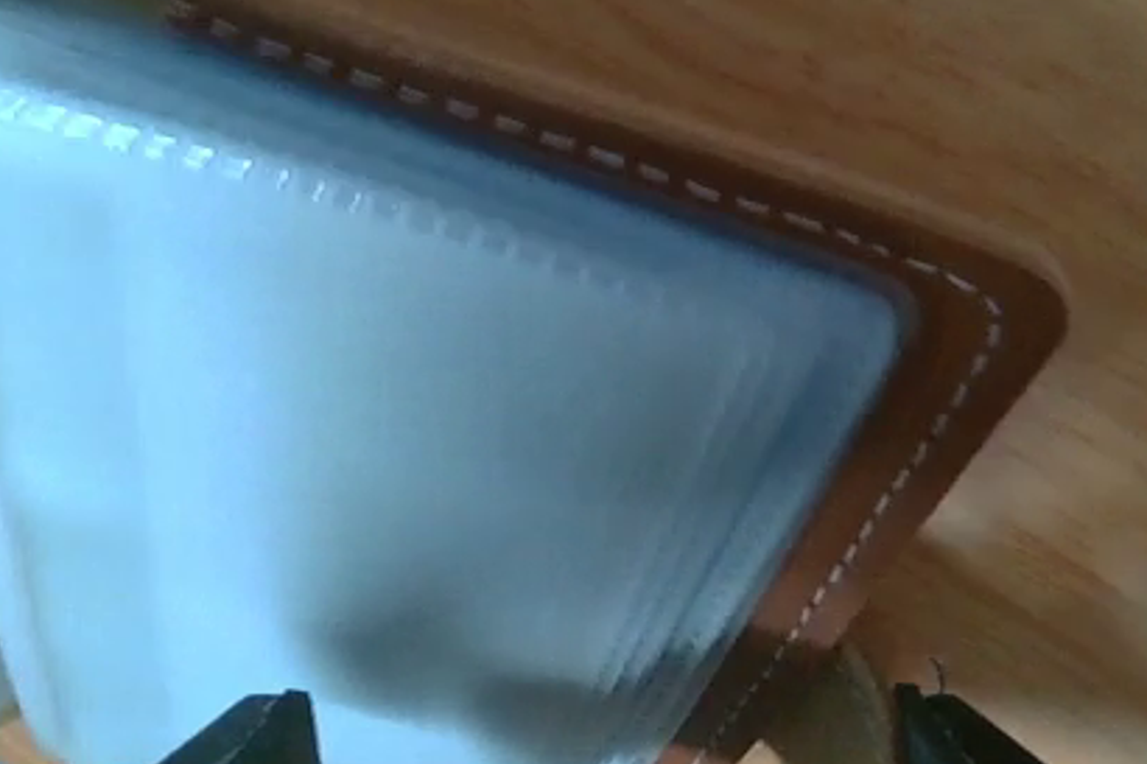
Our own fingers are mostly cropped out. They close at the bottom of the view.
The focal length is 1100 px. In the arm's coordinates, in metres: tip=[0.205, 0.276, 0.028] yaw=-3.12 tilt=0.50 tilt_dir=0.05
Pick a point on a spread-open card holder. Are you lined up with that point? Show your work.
Spread-open card holder: at (188, 348)
Where the gripper would land: (618, 726)
Gap right in the image ≈ -0.026 m
Gap up in the image ≈ 0.038 m
Image right, in the arm's axes = (cos(yaw), sin(yaw)) = (cos(-3.12), sin(-3.12)) = (-1.000, -0.022)
Image up, in the arm's axes = (-sin(yaw), cos(yaw)) = (0.022, -1.000)
Move = gap right × image right + gap up × image up = -0.026 × (-1.000, -0.022) + 0.038 × (0.022, -1.000) = (0.027, -0.037) m
Target = tip + move = (0.205, 0.276) + (0.027, -0.037) = (0.232, 0.239) m
Distance to move = √(0.027² + (-0.037)²) = 0.046 m
Lined up (within 0.02 m)? 0.046 ≥ 0.02, so no
